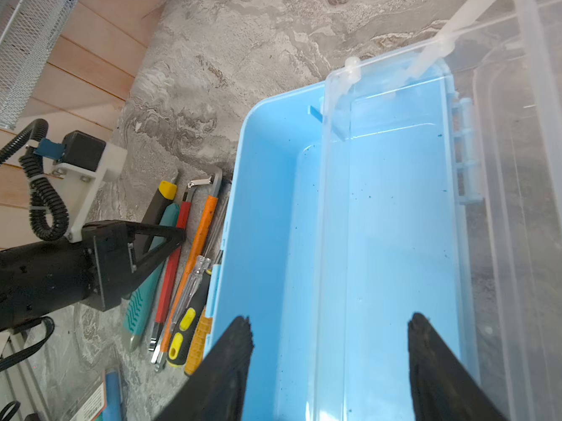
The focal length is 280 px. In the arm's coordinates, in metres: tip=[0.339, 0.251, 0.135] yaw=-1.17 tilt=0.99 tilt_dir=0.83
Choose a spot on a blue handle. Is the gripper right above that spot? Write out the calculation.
Blue handle: pixel (142, 298)
Going straight down, the gripper lands at: (414, 312)
Gap right in the picture ≈ -0.310 m
Gap up in the picture ≈ 0.007 m
Picture right, in the arm's axes = (cos(yaw), sin(yaw)) = (cos(-1.17), sin(-1.17)) = (0.390, -0.921)
Picture up, in the arm's axes = (-sin(yaw), cos(yaw)) = (0.921, 0.390)
Move = gap right × picture right + gap up × picture up = -0.310 × (0.390, -0.921) + 0.007 × (0.921, 0.390) = (-0.114, 0.288) m
New position = tip + move = (0.339, 0.251) + (-0.114, 0.288) = (0.225, 0.539) m
Distance to move = √((-0.114)² + 0.288²) = 0.310 m
Lined up (within 0.02 m)? 0.310 ≥ 0.02, so no
